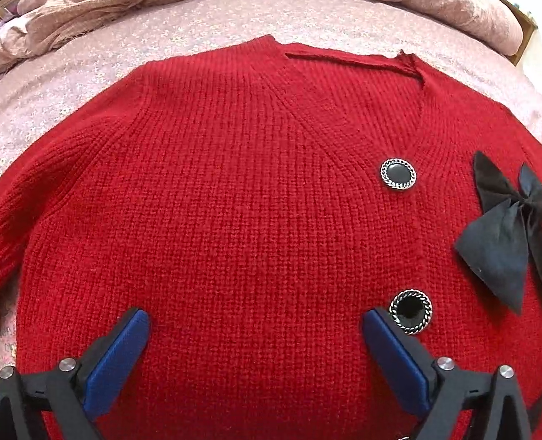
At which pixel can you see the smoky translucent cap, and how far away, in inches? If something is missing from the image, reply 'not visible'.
not visible

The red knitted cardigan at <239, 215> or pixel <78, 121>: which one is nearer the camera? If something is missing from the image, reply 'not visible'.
red knitted cardigan at <239, 215>

